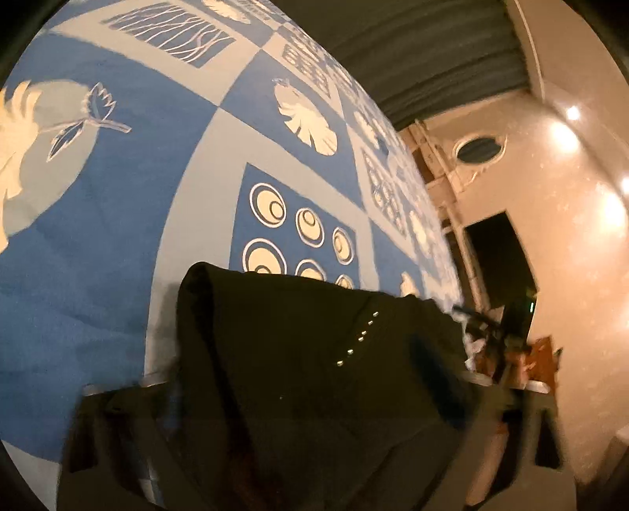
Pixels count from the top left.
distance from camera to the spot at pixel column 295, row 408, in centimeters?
About 10.4 centimeters from the camera.
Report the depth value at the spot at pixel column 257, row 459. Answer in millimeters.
That's 72 millimeters.
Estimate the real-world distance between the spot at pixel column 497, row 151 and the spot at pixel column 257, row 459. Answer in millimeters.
About 3399 millimeters apart.
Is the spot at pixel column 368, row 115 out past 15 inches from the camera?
yes
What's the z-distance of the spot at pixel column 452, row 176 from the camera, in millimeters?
I'd estimate 2305 millimeters.
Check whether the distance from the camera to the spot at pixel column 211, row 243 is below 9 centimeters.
no
